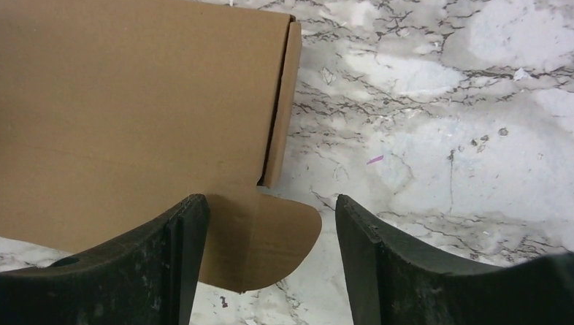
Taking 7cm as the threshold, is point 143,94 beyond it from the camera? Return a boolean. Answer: true
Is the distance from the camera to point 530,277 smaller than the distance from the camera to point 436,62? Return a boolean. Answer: true
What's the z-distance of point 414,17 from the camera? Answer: Roughly 20.5cm from the viewpoint.
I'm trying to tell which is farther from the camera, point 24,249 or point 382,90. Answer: The farther one is point 24,249.
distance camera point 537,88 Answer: It's roughly 20.4cm from the lens.
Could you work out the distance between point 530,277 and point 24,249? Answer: The distance is about 32.7cm.
